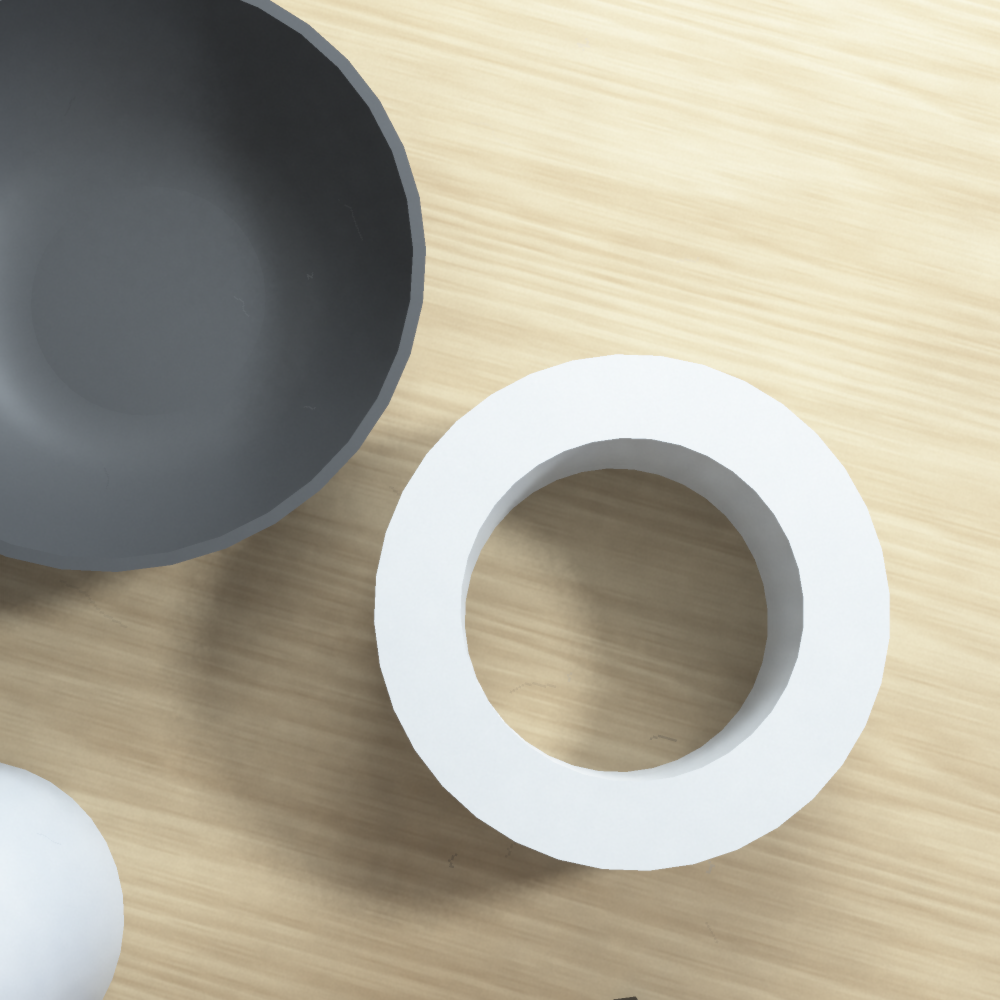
Compute the depth of the bowl located at 189,274 in camera coordinates.

It's about 412 millimeters away.

For this image, determine the depth of pixel 687,268.

I'd estimate 416 millimeters.

What is the depth value of pixel 14,90?

Close to 400 millimeters.

In this picture, how far from the camera is pixel 426,901?

About 396 millimeters from the camera.

Give me the range from the camera to pixel 921,854.

Depth: 398 millimeters.

Depth-wise, which is further back, pixel 789,528 or pixel 383,59?

Pixel 383,59 is further.

Please tell me the depth of pixel 341,366 as seen from the camera.

Maybe 395 millimeters.

